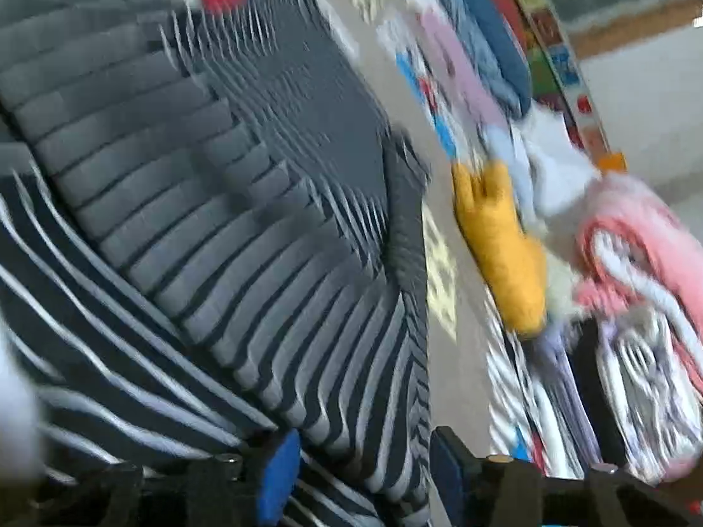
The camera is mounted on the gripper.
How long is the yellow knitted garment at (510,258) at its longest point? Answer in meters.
around 0.221 m
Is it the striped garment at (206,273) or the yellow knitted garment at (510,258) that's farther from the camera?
the yellow knitted garment
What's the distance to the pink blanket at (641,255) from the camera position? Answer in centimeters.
around 93.3 cm
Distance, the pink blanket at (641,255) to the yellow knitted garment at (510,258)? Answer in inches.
around 23.8 in
